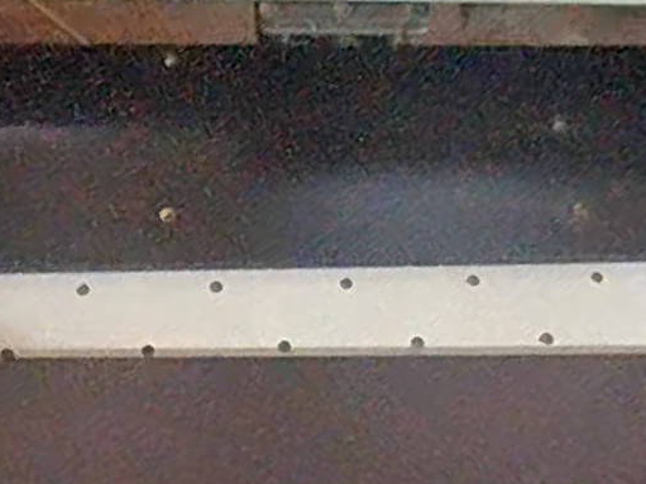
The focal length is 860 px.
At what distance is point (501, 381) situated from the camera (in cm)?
64.7

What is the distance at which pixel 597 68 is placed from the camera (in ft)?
2.352

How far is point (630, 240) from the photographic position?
700mm

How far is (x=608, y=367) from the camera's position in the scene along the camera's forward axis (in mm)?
637

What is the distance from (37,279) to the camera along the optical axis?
642 mm

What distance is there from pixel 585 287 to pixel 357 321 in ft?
0.602

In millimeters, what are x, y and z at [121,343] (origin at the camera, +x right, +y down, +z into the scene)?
(-147, 74, 625)

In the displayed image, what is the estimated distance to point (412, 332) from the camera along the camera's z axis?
0.656 m

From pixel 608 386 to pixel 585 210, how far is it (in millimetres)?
152

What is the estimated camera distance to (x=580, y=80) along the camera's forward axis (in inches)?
28.29

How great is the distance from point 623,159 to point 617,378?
18.6 centimetres

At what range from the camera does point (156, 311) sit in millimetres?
640

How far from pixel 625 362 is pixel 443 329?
0.134 meters

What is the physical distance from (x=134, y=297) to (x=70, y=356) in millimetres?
63

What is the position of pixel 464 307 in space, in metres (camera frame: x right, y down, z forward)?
(0.109, 0.050, 0.663)

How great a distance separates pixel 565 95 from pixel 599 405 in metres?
0.258

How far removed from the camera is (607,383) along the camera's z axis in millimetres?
633

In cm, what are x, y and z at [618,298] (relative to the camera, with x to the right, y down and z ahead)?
(23.1, 4.4, 67.5)
